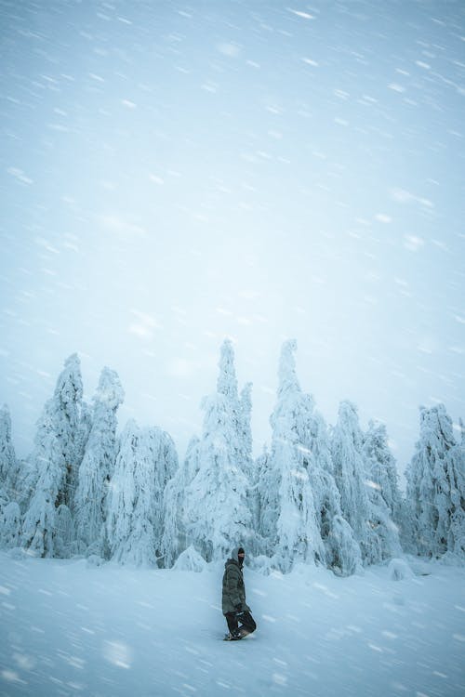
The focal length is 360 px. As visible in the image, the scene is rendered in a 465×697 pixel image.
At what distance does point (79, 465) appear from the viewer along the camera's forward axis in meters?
23.7

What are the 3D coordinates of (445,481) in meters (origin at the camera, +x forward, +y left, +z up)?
(23.97, -14.39, -9.00)

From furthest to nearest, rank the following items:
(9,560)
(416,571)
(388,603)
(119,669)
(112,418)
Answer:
(112,418), (416,571), (9,560), (388,603), (119,669)

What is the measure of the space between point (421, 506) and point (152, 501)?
1860 cm

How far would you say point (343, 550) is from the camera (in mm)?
17125

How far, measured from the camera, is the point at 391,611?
30.1 feet

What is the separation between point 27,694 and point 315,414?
16921 millimetres

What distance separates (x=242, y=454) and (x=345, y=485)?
20.9 ft

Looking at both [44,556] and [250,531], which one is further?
[44,556]

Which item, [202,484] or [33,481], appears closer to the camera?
[202,484]

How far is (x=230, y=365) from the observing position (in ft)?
69.9

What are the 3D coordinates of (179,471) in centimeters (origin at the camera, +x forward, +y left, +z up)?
(1936, 291, -671)

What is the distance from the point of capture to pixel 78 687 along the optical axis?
14.5 ft

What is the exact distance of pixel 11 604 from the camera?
8180mm

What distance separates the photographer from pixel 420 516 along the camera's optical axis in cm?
2512

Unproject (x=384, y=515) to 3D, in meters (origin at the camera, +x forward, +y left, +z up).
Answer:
(23.12, -9.89, -10.86)

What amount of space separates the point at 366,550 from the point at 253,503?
778 cm

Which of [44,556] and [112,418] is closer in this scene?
[44,556]

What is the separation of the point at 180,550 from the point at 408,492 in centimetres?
1953

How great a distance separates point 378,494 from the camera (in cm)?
2466

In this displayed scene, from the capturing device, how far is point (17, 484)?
22594mm

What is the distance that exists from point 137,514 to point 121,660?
15.6 metres

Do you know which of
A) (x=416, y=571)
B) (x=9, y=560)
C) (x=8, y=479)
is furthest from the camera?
(x=8, y=479)
